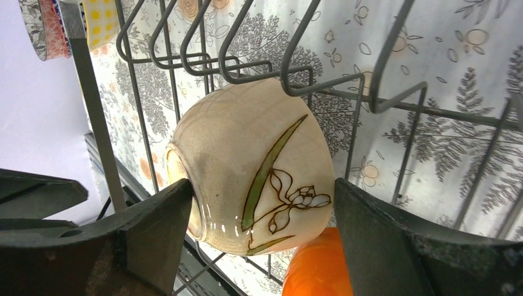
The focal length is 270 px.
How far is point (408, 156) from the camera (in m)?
0.158
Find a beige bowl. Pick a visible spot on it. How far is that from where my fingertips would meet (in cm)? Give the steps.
Where the fingertips would meet: pixel (262, 184), depth: about 14.9 cm
Beige bowl: pixel (247, 153), depth: about 12.5 cm
Forward = object depth - fingertip depth = 12.5 - 14.9 = -2.4 cm
Right of the fingertips: about -0.7 cm
Down from the fingertips: about -1.7 cm
Straight-line distance = sqrt(forward^2 + right^2 + down^2) = sqrt((-2.4)^2 + (-0.7)^2 + (-1.7)^2) = 3.0 cm
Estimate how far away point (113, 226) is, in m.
0.080
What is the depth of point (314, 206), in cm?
13.6
